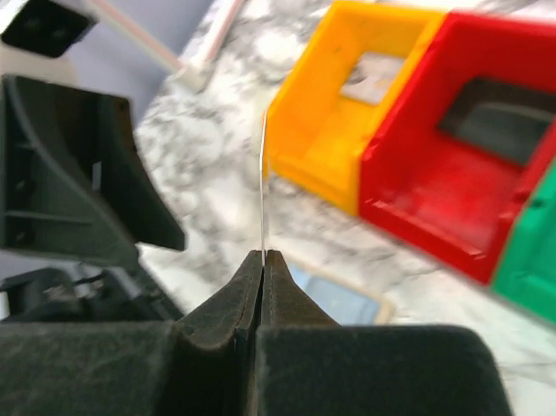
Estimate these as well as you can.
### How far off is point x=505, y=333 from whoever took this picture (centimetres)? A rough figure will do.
28 cm

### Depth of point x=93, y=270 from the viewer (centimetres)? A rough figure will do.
56 cm

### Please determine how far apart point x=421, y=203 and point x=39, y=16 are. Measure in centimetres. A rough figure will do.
31 cm

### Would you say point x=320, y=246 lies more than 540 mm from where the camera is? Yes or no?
No

